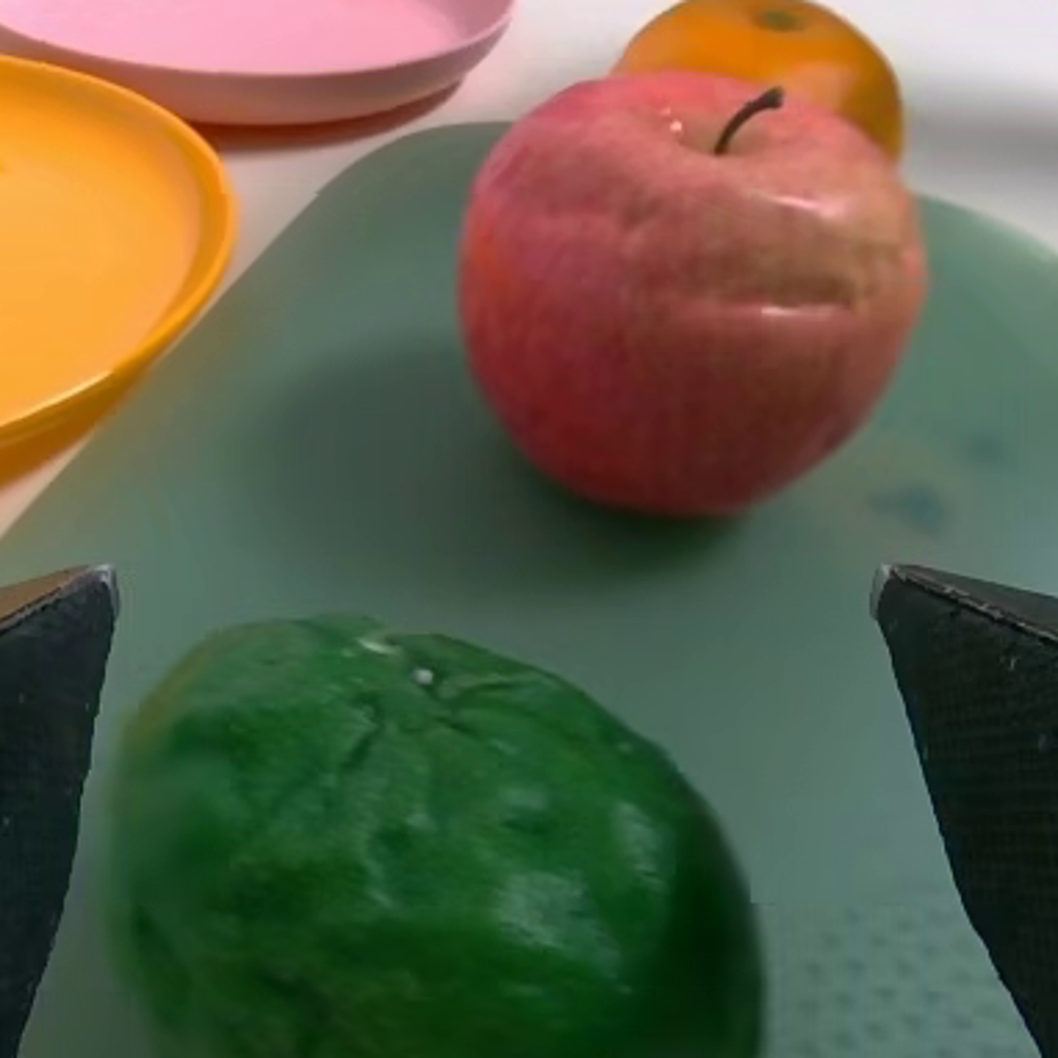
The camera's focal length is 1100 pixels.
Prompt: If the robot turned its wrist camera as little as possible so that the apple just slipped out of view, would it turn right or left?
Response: left

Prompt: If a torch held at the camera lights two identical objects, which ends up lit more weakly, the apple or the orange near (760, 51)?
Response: the orange

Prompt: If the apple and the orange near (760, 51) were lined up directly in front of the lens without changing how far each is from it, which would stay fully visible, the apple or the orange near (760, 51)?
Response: the apple

